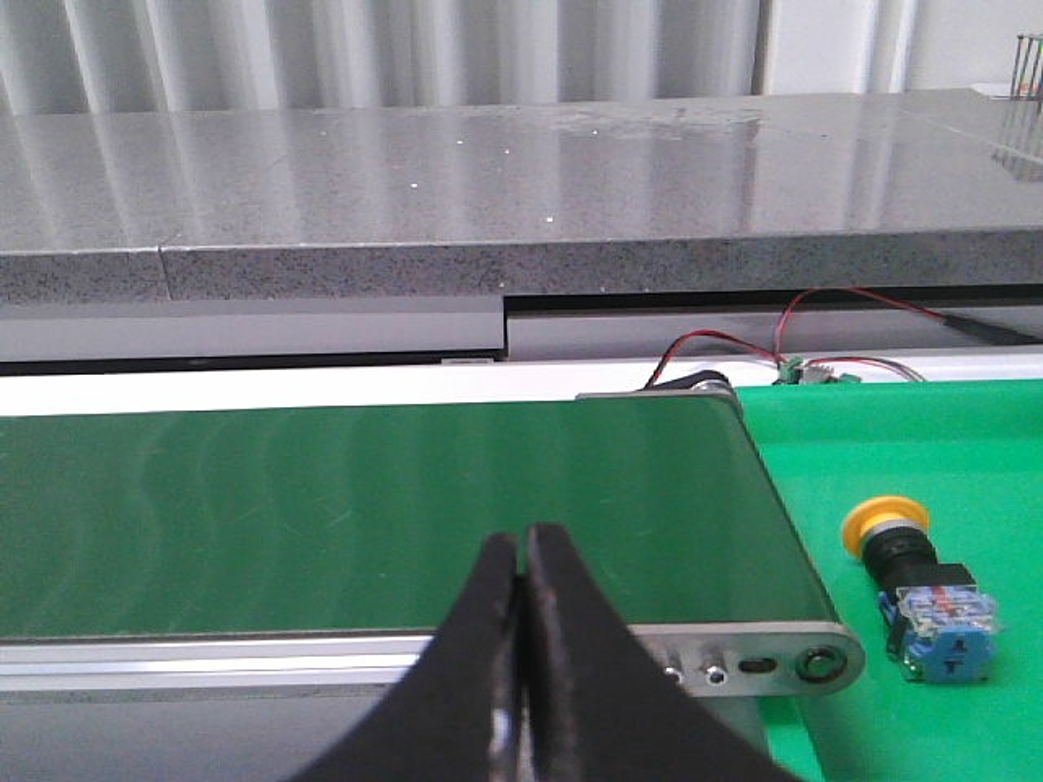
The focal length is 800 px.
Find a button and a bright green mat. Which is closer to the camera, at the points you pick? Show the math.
Button: pixel (916, 584), depth ≈ 32.3 cm
Bright green mat: pixel (913, 440), depth ≈ 46.4 cm
Compare the depths: 32.3 < 46.4
Closer to the camera: button
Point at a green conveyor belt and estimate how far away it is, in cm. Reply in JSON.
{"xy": [375, 514], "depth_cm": 31.5}
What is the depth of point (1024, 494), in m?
0.42
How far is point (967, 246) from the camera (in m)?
0.53
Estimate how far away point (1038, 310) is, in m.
0.57
